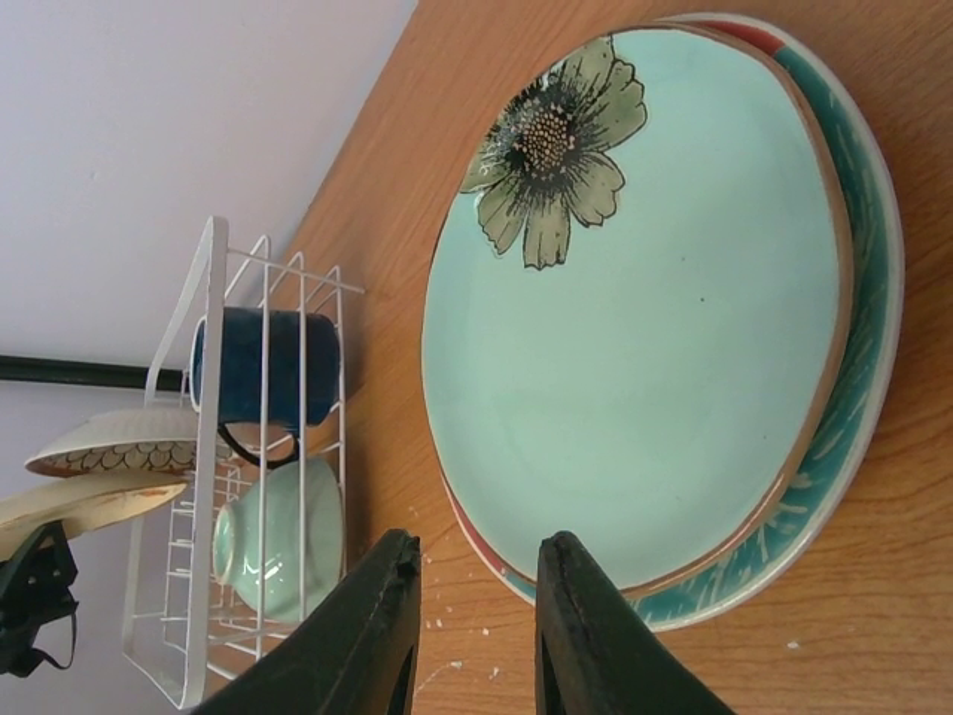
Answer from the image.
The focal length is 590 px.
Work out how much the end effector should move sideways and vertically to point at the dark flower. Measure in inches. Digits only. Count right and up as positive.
(0.9, 1.1)
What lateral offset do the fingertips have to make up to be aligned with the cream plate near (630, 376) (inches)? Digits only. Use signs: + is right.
2.0
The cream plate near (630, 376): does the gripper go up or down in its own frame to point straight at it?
down
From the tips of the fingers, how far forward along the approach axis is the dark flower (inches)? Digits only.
7.3
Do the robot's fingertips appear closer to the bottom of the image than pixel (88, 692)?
no
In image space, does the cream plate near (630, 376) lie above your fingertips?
yes
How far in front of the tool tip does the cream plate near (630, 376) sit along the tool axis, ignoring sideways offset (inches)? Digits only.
4.3
